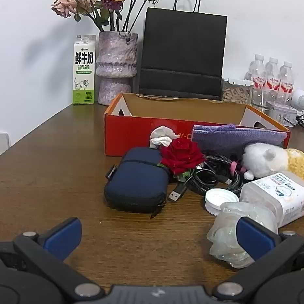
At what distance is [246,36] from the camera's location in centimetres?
77.2

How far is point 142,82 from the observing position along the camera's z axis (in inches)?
29.29

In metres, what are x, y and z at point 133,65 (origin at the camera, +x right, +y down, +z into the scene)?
(-0.059, -0.278, 0.744)

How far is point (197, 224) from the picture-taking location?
261 millimetres

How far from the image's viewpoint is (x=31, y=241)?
85 millimetres

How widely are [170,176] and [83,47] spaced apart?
1.907ft

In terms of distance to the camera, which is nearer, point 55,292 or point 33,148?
point 55,292

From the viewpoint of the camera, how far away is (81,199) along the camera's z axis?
0.290 metres

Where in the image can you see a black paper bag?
(184, 54)

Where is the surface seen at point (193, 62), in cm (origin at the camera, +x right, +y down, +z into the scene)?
(12.9, -28.0, 71.5)

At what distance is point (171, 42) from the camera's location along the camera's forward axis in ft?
2.292

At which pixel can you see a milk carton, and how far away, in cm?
(84,70), 74.8 cm

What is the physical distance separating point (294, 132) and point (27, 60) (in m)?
1.006

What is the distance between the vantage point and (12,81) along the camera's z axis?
0.858 meters

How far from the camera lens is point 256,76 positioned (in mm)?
781

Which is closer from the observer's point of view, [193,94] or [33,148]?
[33,148]

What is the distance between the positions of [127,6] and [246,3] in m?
0.430

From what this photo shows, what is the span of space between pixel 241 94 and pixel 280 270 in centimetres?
76.3

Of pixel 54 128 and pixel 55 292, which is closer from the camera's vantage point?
pixel 55 292
